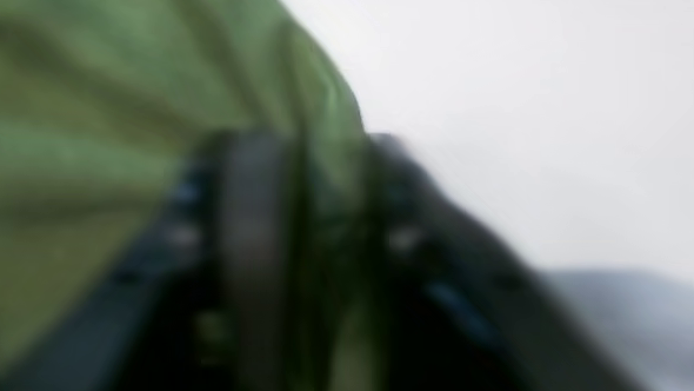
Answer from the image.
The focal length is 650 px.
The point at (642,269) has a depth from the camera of 0.117 m.
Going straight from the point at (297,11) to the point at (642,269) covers 0.079 m.
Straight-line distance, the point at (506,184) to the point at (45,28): 0.094 m.
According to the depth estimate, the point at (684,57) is 0.116 m from the camera.
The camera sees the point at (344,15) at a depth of 0.125 m.
